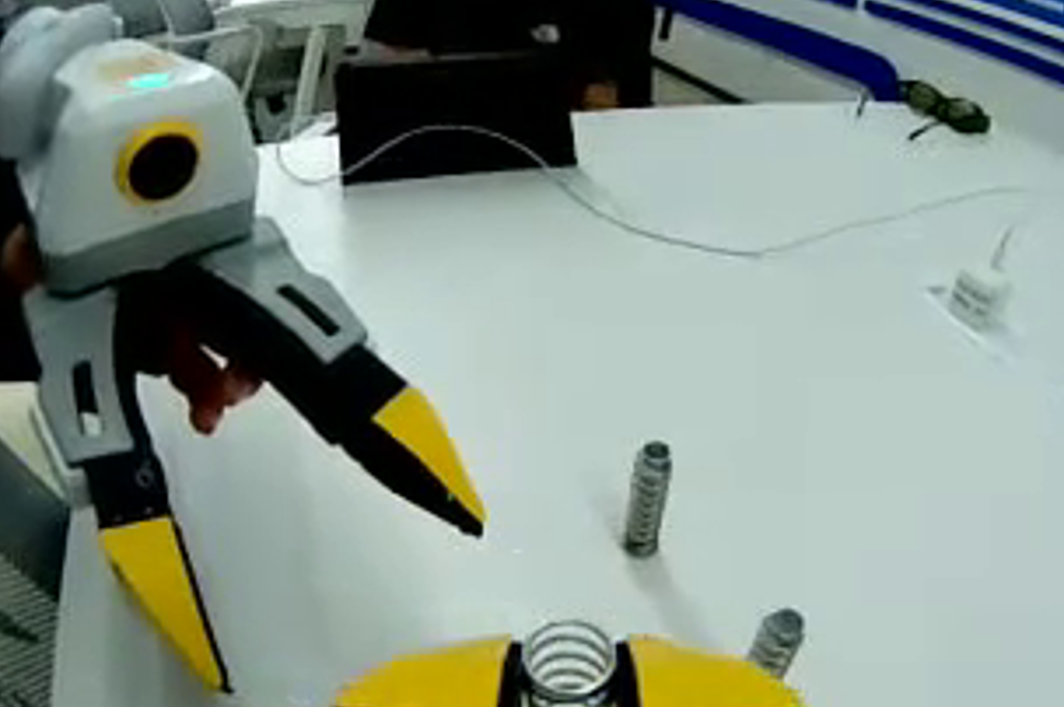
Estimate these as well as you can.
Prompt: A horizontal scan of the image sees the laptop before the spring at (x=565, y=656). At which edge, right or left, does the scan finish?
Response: Right

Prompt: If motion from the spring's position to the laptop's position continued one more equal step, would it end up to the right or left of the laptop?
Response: Left

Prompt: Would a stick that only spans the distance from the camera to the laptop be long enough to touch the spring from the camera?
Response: Yes

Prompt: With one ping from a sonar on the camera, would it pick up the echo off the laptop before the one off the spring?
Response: No

